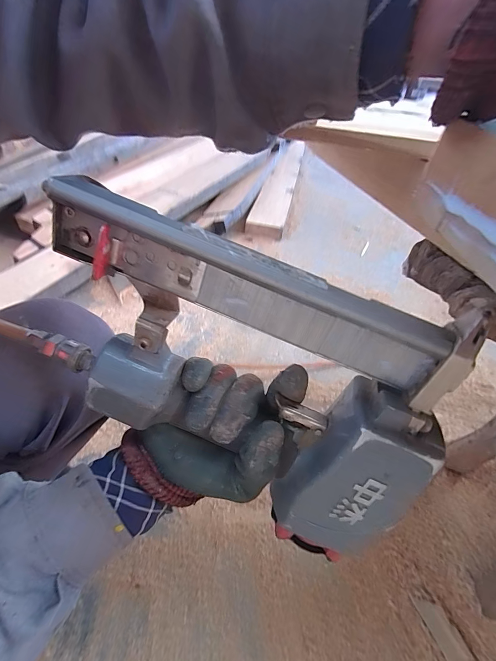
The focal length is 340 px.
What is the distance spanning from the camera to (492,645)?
18.46 inches

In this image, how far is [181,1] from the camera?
177mm

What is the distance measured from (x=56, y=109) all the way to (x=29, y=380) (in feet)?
0.696

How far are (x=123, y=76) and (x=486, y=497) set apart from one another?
0.833 meters

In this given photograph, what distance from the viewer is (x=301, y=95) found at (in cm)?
20.5

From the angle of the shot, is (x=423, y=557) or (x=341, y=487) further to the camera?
(x=423, y=557)

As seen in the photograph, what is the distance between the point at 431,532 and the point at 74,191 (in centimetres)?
71.7

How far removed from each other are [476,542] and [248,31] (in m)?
0.754

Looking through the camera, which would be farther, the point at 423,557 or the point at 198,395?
the point at 423,557

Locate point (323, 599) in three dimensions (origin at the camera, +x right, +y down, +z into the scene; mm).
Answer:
(118, 435, 509)

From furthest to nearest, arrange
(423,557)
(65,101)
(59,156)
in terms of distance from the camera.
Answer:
(59,156), (423,557), (65,101)

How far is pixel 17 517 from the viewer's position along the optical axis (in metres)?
0.229

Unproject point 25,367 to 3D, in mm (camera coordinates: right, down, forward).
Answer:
(-200, 36, 290)

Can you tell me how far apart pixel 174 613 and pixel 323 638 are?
8.91 inches

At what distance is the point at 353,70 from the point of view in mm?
184

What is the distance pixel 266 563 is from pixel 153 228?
57.4 cm

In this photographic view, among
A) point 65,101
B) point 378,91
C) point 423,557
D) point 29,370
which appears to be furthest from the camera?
point 423,557

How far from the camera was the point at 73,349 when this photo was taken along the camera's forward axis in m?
0.268

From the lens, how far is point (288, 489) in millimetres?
250

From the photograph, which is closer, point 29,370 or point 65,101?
point 65,101

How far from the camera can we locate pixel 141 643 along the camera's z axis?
0.444 m

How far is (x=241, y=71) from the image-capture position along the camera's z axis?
20.4 cm

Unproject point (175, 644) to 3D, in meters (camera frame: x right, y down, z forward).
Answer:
(-0.108, 0.461, 0.448)
